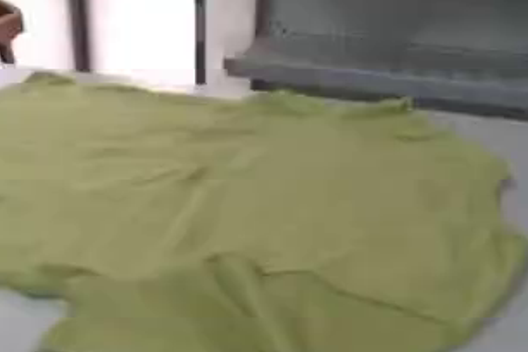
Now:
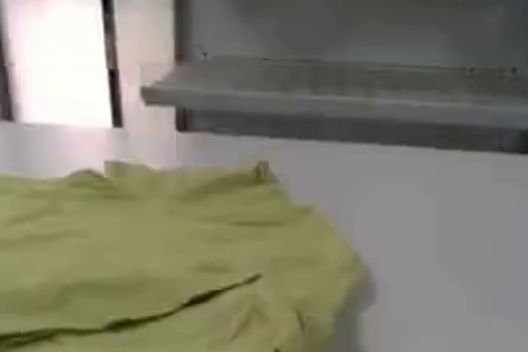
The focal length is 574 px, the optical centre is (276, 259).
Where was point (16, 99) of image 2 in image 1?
[95, 65]
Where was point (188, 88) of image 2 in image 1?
[270, 62]
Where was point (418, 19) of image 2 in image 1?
[505, 4]
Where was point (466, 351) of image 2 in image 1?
out of view
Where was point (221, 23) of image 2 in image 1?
[304, 0]
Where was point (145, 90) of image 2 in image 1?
[228, 62]
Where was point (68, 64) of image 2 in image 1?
[147, 36]
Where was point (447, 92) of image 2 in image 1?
out of view
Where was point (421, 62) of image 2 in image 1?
[505, 49]
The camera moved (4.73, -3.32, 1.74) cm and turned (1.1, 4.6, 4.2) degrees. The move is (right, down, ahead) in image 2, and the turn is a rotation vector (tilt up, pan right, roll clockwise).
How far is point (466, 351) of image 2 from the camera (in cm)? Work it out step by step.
Match in image 1: out of view, so can't triangulate
Estimated depth: about 30.7 cm
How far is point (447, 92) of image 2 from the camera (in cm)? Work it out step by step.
Match in image 1: out of view, so can't triangulate
Estimated depth: about 123.8 cm
